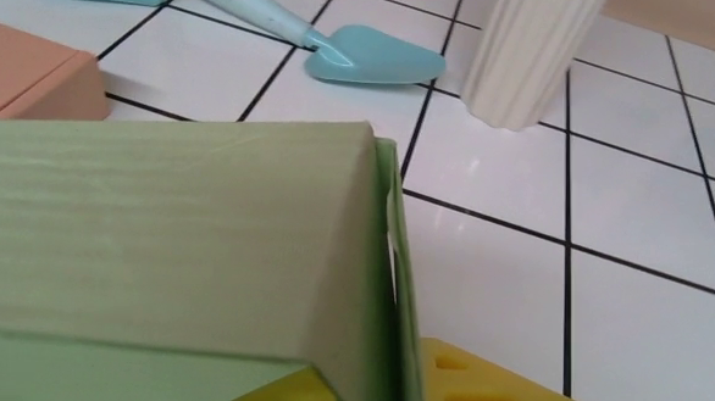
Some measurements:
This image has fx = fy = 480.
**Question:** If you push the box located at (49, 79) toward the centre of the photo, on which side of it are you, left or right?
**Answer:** left

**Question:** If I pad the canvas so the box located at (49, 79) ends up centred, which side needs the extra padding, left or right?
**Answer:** left

